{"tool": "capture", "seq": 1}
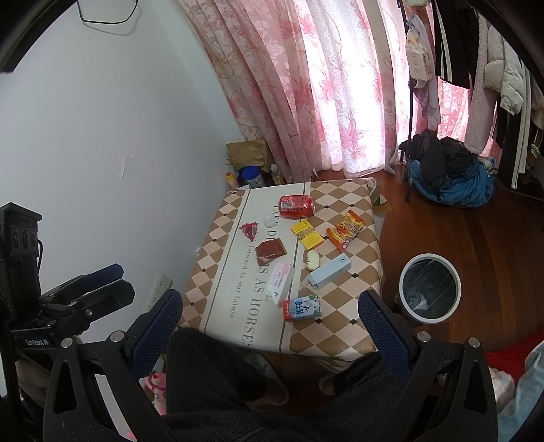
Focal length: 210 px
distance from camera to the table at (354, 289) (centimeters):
46.9
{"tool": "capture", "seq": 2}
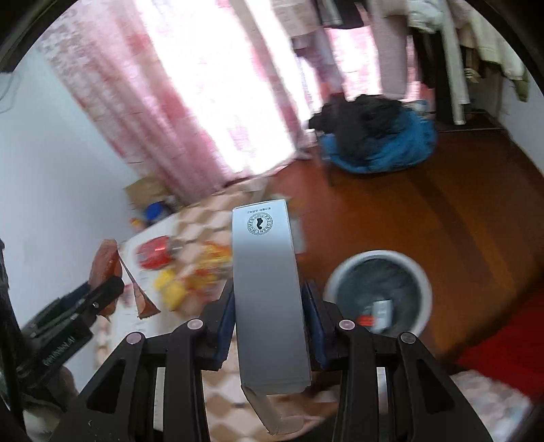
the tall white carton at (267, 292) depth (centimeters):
10.5
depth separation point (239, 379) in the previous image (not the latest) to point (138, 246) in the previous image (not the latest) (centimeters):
33.1
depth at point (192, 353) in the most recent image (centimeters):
6.3
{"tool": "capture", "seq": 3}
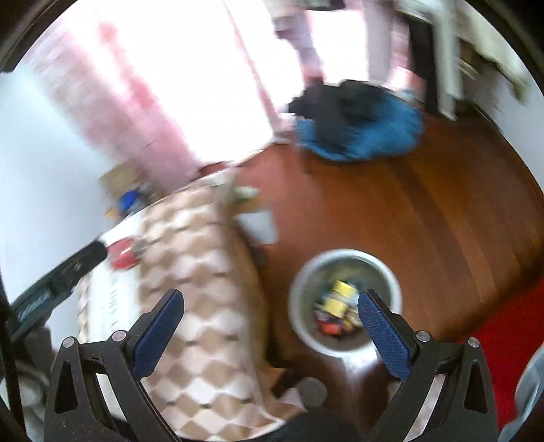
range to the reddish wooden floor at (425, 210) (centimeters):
71.0
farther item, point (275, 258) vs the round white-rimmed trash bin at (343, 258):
point (275, 258)
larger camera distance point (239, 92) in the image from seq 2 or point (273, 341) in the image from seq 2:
point (239, 92) in the image from seq 2
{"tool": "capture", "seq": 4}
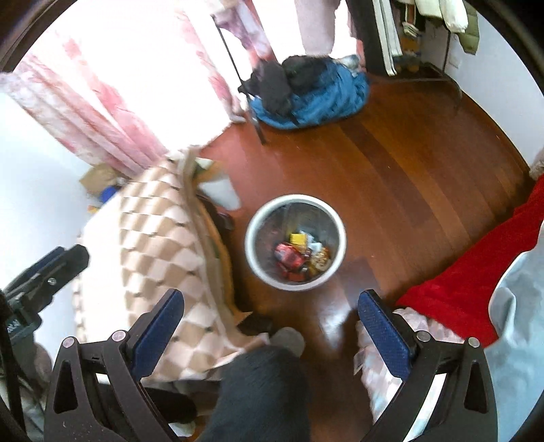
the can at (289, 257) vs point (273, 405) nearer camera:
point (273, 405)
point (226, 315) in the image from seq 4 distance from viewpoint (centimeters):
42.2
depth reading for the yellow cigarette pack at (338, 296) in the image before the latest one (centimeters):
59.7
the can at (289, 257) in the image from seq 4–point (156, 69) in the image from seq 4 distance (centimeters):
99.9
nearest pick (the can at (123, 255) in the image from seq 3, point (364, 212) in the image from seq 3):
can at (123, 255) in the image from seq 3
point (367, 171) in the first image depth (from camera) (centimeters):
125.6
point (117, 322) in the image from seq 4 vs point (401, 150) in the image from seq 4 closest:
point (117, 322) in the image from seq 4
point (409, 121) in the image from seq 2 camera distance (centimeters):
69.3
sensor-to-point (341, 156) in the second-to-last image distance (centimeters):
83.8
